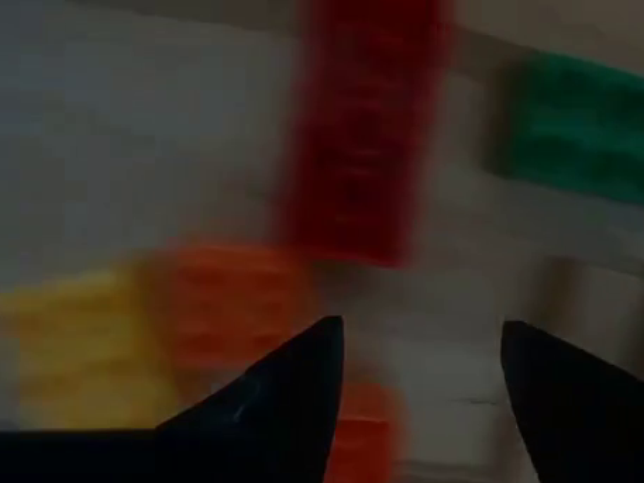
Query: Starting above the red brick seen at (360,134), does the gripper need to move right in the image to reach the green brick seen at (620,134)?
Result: yes
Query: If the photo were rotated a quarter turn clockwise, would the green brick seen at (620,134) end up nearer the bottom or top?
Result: bottom
